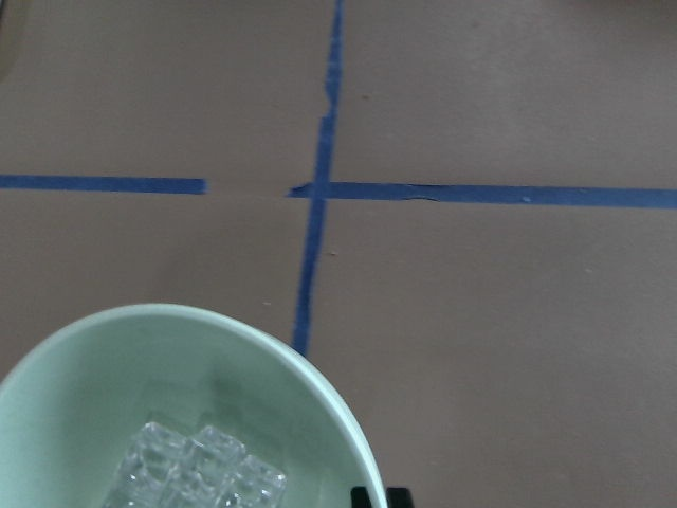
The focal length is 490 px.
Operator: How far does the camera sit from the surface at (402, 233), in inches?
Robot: Around 10.6 inches.
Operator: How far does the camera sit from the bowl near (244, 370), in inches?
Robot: Around 7.8 inches.
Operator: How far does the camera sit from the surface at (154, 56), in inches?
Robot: Around 12.8 inches.
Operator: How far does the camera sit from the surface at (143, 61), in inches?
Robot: Around 12.8 inches.
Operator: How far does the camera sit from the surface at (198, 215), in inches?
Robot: Around 11.7 inches.
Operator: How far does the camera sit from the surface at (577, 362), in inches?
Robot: Around 9.5 inches.
